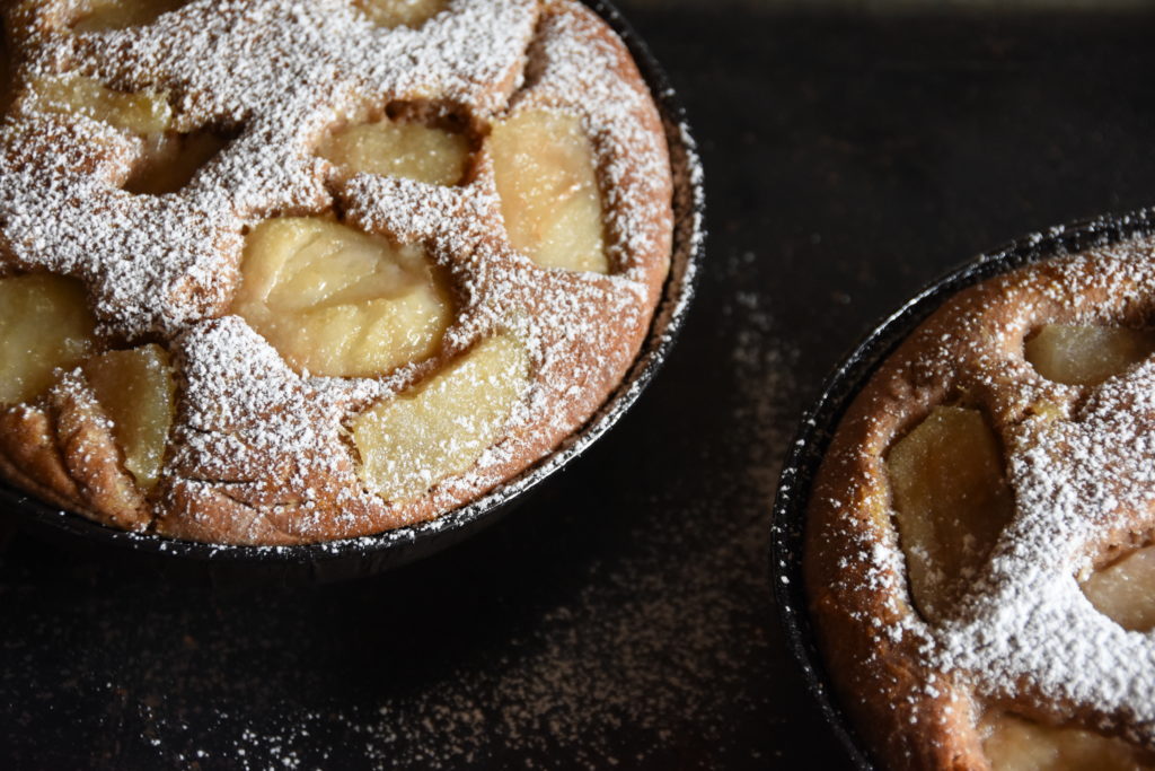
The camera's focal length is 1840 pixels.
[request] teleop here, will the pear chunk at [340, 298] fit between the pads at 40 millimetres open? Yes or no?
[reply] yes
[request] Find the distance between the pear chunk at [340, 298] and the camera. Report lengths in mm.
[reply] 311 millimetres
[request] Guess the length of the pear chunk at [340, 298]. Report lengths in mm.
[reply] 36 millimetres
